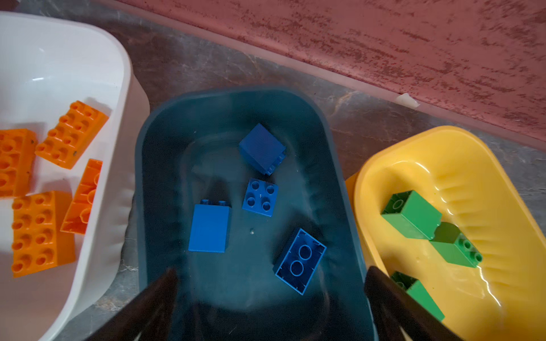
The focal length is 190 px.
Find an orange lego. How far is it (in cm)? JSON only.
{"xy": [69, 139], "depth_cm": 19.5}
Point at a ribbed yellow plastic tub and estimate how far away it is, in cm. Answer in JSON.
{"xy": [490, 299], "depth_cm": 22.1}
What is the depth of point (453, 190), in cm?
23.0
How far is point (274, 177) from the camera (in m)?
0.223
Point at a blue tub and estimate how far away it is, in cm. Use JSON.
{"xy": [236, 302], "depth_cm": 19.2}
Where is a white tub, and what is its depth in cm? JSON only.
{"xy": [63, 62], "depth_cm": 20.2}
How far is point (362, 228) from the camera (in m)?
0.159
